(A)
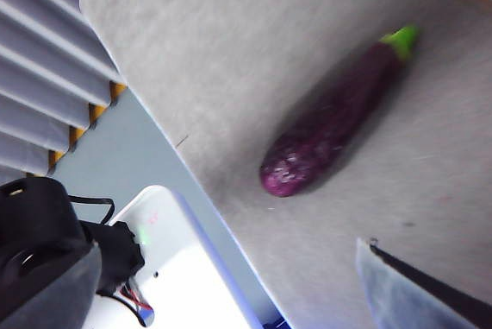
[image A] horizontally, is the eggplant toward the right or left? right
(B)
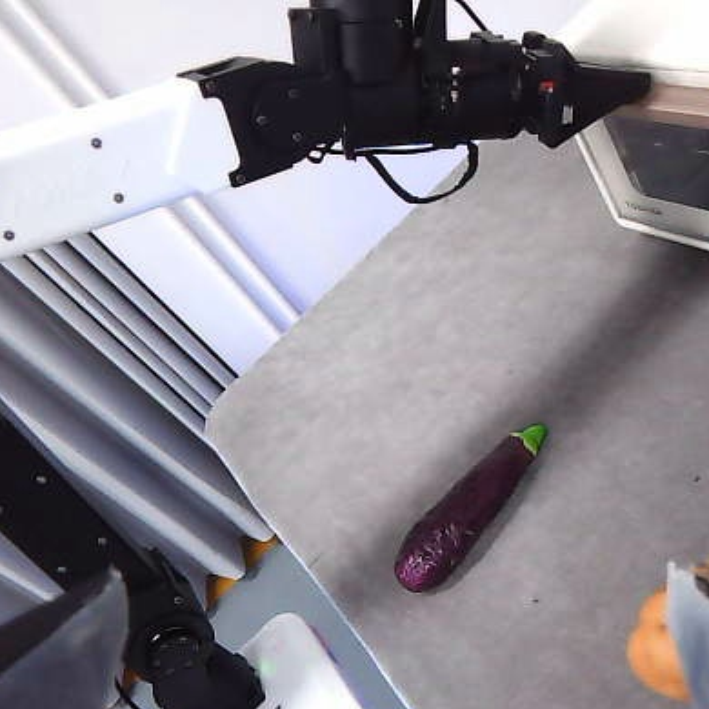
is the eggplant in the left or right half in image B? right
